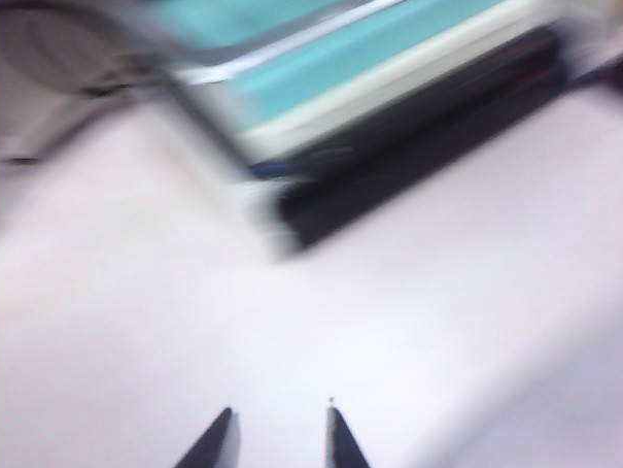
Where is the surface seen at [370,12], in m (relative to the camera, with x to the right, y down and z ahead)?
(0.035, -0.131, 0.276)

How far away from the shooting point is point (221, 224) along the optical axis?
0.319m

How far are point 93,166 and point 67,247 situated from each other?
8.1cm

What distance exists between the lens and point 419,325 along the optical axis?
9.85 inches

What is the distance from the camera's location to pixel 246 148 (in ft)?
0.896

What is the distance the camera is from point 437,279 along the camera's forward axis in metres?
0.266

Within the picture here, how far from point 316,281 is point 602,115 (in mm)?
246

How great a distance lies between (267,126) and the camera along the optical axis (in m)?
0.261

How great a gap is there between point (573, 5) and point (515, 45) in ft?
0.297

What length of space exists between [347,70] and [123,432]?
0.229 metres

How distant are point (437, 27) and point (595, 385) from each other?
0.737 ft

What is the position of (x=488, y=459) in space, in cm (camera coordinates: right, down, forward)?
(7.8, 9.9, 20.4)

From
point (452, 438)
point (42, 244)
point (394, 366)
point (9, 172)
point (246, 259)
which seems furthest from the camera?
point (9, 172)

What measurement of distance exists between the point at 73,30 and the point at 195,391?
0.995ft

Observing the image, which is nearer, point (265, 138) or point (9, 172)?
point (265, 138)

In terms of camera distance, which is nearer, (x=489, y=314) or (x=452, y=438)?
(x=452, y=438)

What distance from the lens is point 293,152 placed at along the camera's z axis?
0.277 meters

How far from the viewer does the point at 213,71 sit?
25.1cm

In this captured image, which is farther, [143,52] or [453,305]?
[143,52]

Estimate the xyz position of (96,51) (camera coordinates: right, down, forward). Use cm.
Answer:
(-17.8, -15.2, 39.5)

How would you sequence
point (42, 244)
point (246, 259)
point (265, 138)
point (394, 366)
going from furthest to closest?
point (42, 244) > point (246, 259) > point (265, 138) > point (394, 366)

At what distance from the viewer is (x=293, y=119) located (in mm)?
268

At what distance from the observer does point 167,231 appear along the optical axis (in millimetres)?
322
